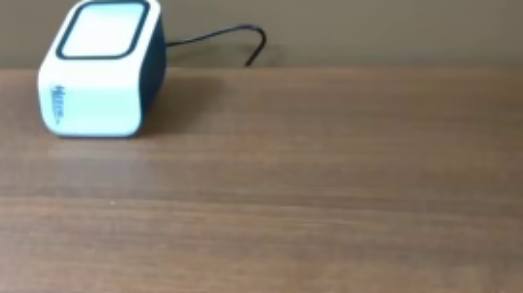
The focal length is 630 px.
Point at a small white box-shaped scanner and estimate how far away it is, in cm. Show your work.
Position in the image: (101, 70)
Edges: (41, 66), (165, 66)
Apparent span = 165 - 41 = 124 px
True span: about 10.3 cm
Depth = focal length * true span / apparent span = 630 * 10.3 / 124 = 52.3 cm
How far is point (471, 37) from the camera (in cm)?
60.9
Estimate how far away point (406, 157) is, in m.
0.469
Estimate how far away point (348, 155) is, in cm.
47.7
